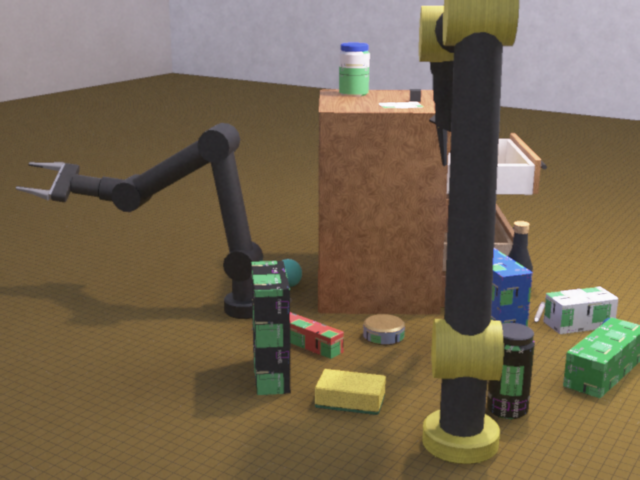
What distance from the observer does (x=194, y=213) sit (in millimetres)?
2632

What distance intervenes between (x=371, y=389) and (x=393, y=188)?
0.491 metres

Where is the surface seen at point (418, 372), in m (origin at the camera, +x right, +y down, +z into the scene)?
(0.188, 0.253, 1.655)

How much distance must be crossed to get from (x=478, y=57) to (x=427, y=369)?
653mm

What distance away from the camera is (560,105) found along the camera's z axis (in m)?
4.270

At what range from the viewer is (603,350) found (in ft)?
5.213

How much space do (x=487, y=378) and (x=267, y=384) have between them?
0.421 metres

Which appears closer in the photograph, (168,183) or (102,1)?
(168,183)

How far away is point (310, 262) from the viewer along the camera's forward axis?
222.8 centimetres

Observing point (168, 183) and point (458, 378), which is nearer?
point (458, 378)

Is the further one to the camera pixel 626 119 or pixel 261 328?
pixel 626 119

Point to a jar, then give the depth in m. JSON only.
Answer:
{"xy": [515, 374], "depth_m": 1.458}

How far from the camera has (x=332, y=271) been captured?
1886mm

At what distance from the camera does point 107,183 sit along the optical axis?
1.928 metres

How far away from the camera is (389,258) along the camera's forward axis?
1875 mm

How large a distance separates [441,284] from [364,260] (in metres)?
0.178

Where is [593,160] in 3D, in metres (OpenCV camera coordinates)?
(1.045, -0.304, 3.310)

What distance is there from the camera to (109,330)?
6.001 feet
